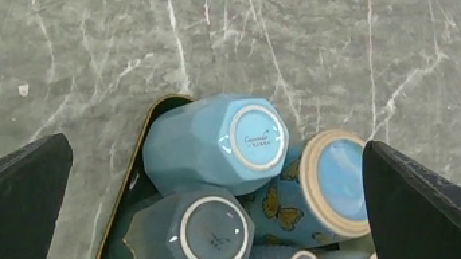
Query: If I poke the butterfly mug near (323, 185) on its right side, will it slide toward the centre of the photo?
Result: Yes.
Query: Plotting raw top-origin pixel (x, y) centers on a standard y-up chart, which point sits nearer the chart's top, the faceted light blue mug near (233, 140) or the butterfly mug near (323, 185)?
Result: The butterfly mug.
Query: Scanning the photo from left to right, which object comes up first: the butterfly mug near (323, 185) or the faceted light blue mug near (233, 140)?
Result: The faceted light blue mug.
